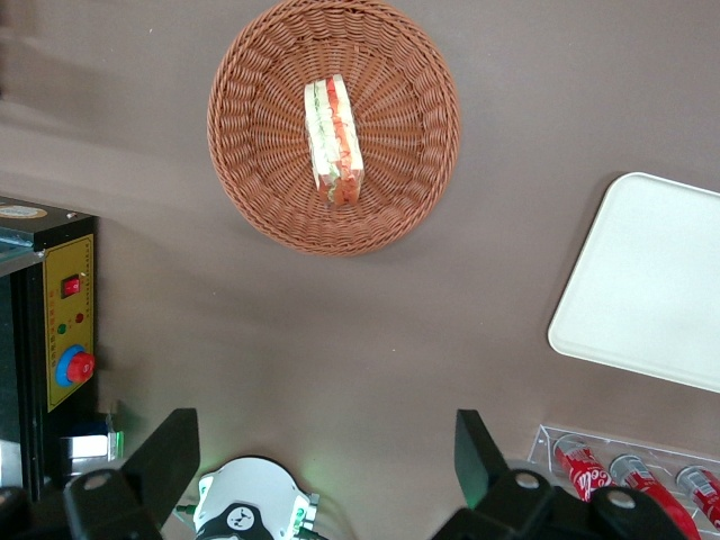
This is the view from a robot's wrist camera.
Question: What is the true 3D distance from the tray at (x=653, y=282) to the basket at (x=260, y=169)?
Answer: Approx. 55.3cm.

Question: What is the true length of the sandwich, not its size in pixels?
Answer: Approx. 14.5cm.

Question: I need the width of the sandwich.
Answer: Approx. 5.1cm.

Question: Which is at a greater distance from the camera, the sandwich or the tray?
Answer: The tray.

Question: What's the camera depth reading for the basket?
Answer: Approx. 56.3cm.

